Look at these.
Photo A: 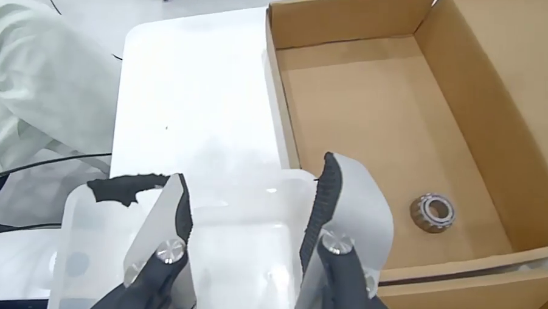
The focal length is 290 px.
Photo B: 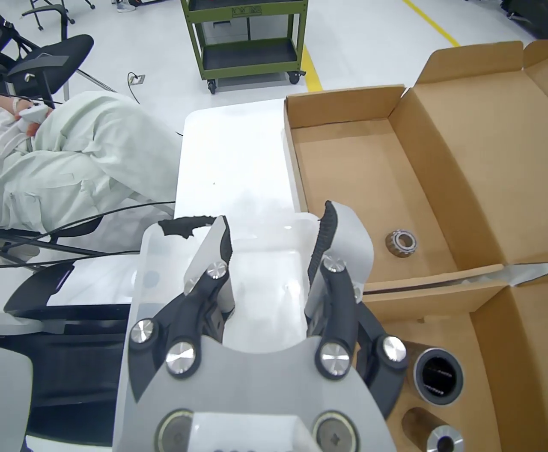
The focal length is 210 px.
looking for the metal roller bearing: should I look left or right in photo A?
right

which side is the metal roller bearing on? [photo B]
right

